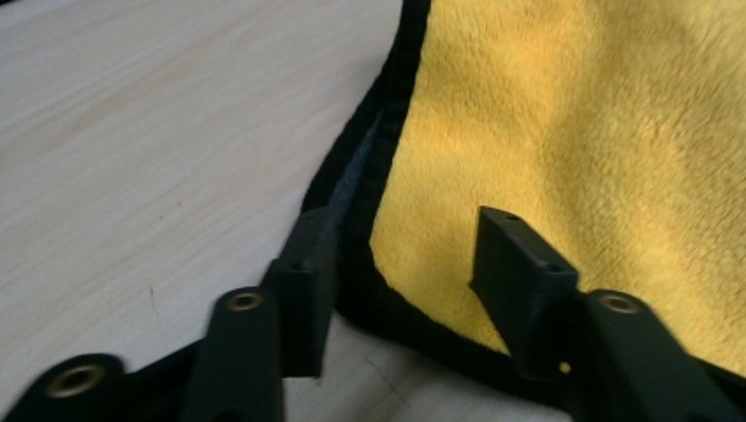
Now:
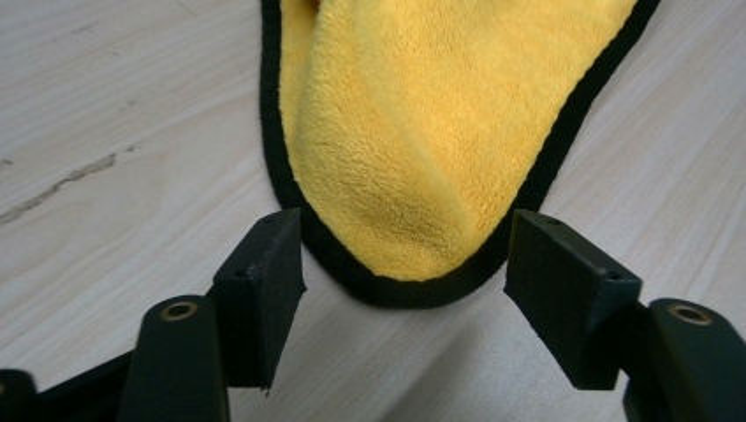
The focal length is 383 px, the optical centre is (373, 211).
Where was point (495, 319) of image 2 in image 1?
out of view
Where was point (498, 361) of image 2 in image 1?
out of view
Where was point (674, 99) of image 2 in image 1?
out of view
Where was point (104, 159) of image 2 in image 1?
out of view
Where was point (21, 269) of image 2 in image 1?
out of view
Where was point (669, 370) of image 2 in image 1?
on the gripper
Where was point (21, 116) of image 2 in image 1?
out of view
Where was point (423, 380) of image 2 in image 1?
out of view
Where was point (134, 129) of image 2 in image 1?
out of view
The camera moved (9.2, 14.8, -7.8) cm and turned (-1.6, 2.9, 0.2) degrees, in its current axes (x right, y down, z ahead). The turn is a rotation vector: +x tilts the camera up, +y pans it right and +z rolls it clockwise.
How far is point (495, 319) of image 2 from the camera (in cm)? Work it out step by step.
Same point in image 1: out of view, so can't triangulate
Estimated depth ≈ 12.4 cm
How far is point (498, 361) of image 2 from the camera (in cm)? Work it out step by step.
Same point in image 1: out of view, so can't triangulate
Estimated depth ≈ 11.8 cm
